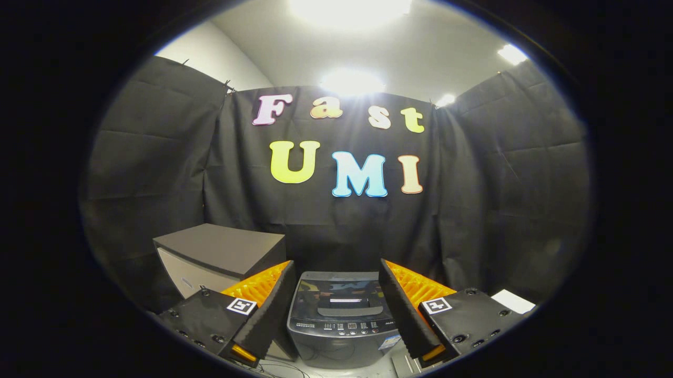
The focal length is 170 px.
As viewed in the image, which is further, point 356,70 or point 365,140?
point 356,70

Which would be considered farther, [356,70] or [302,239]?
[356,70]

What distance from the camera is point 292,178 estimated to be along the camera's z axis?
1.04 m

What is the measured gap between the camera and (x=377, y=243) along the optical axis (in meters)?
1.04

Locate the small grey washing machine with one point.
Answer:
(342,320)

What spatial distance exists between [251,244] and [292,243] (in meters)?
0.59

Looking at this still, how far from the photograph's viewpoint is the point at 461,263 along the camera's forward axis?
0.84m

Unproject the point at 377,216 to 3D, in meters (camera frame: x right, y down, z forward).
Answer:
(0.228, 0.145, 1.042)

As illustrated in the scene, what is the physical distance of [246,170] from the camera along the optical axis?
971mm

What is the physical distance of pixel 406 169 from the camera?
1.08 metres

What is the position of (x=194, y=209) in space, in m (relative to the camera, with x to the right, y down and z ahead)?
(-0.897, 0.092, 0.776)

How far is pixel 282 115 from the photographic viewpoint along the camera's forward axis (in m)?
1.06

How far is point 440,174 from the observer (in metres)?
1.09

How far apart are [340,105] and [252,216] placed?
108.1 centimetres

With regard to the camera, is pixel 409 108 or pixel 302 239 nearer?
pixel 302 239

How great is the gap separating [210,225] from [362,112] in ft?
3.96

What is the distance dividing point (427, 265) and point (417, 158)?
35.07 inches

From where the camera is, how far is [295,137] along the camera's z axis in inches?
42.17
